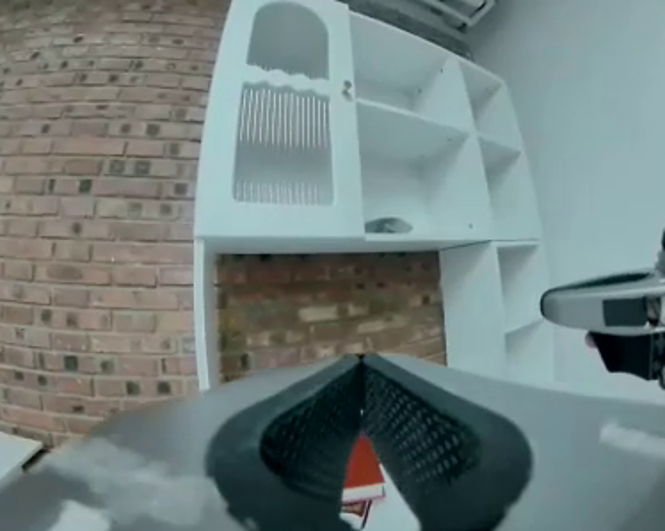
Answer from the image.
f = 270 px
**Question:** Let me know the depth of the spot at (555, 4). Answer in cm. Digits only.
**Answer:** 61.0

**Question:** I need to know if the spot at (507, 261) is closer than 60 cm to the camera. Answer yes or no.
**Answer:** No.

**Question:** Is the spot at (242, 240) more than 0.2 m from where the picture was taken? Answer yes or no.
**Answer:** Yes.

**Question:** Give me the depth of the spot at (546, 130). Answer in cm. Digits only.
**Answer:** 84.5

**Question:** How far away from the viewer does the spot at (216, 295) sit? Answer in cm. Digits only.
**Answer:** 69.3

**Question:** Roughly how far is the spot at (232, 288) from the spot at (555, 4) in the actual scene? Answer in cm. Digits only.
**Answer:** 175.7

